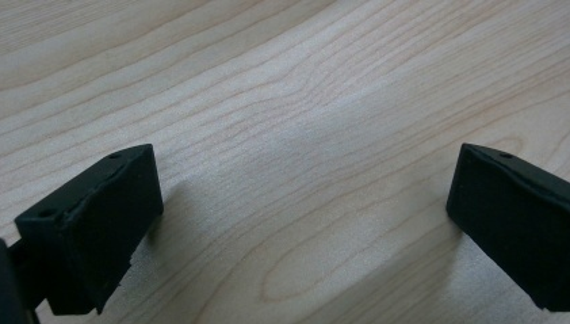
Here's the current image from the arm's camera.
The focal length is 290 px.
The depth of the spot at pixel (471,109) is 11.1 cm.
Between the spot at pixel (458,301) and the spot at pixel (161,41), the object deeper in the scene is the spot at pixel (161,41).
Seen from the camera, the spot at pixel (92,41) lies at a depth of 12.2 cm.
